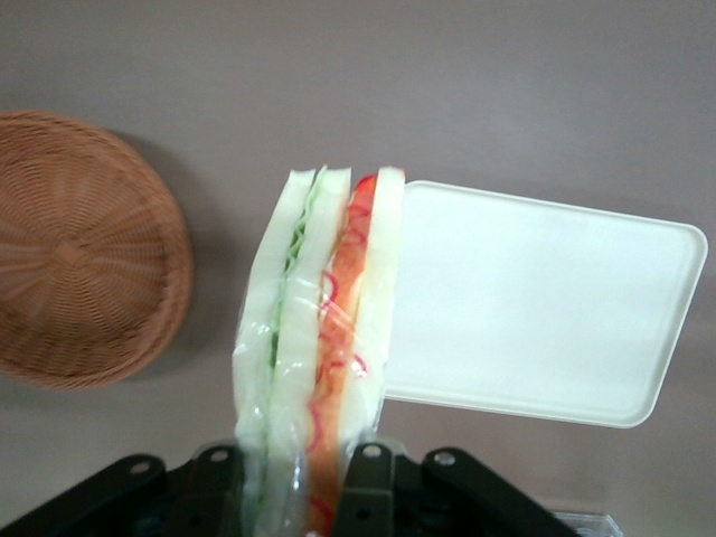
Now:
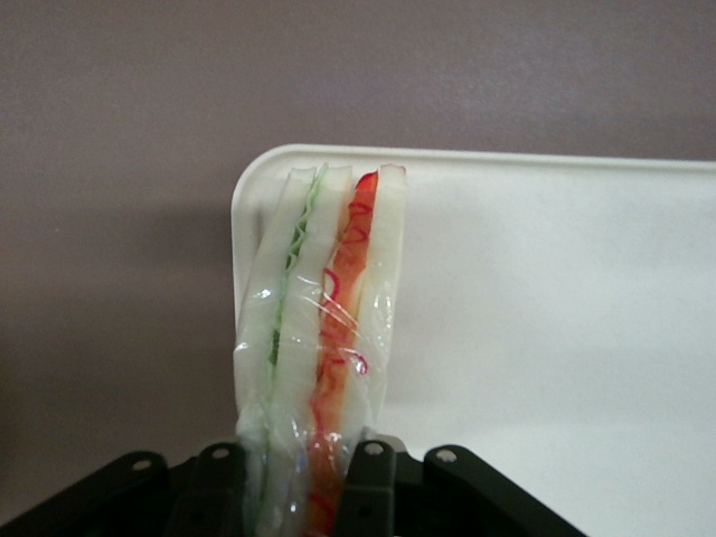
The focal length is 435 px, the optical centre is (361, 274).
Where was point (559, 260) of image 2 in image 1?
[525, 245]
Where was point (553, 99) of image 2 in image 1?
[528, 176]
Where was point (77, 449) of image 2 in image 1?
hidden
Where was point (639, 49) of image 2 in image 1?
[563, 162]
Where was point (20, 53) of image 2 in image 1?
[299, 125]
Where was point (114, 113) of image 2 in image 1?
[336, 156]
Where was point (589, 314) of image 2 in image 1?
[535, 271]
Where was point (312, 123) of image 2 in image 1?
[427, 173]
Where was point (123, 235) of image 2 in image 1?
hidden
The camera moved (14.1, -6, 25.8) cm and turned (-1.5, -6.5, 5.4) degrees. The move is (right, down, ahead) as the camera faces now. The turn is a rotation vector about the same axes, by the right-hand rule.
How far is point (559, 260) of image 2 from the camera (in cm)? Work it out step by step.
Same point in image 1: (525, 245)
Lens distortion: small
Corrected for the turn = (525, 245) rotated by (1.5, 6.5, -5.4) degrees = (580, 213)
Shift in y = 213 − 260 = -47 px
Pixels from centre = 213 − 274 = -61 px
Depth = (focal length × move down − pixels from centre × move ahead) / shift = (435 × (-6) − (-61) × 25.8) / (-47) = (-2610 − (-1573.8)) / (-47) = -1036.2 / (-47) = 22.0 cm
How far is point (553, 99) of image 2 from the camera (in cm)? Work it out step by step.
Same point in image 1: (528, 176)
Lens distortion: small
Corrected for the turn = (528, 176) rotated by (1.5, 6.5, -5.4) degrees = (577, 140)
Shift in y = 140 − 99 = 41 px
Pixels from centre = 140 − 274 = -134 px
Depth = (focal length × move down − pixels from centre × move ahead) / shift = (435 × (-6) − (-134) × 25.8) / 41 = (-2610 − (-3457.2)) / 41 = 847.2 / 41 = 20.7 cm
